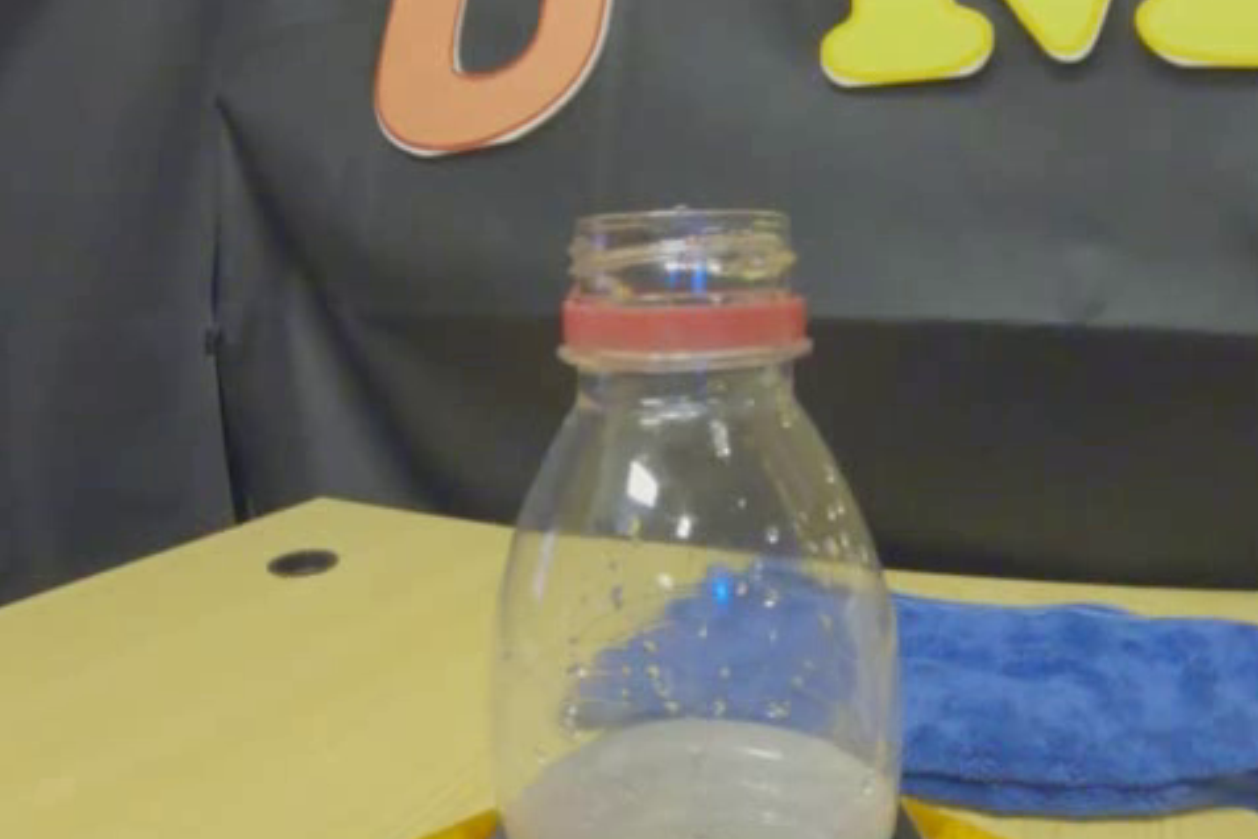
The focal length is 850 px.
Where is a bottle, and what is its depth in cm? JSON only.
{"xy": [689, 600], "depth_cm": 9.9}
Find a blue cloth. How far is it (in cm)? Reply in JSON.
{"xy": [1087, 711], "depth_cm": 32.9}
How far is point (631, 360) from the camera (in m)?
0.103
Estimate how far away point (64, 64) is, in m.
0.706
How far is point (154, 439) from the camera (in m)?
0.870
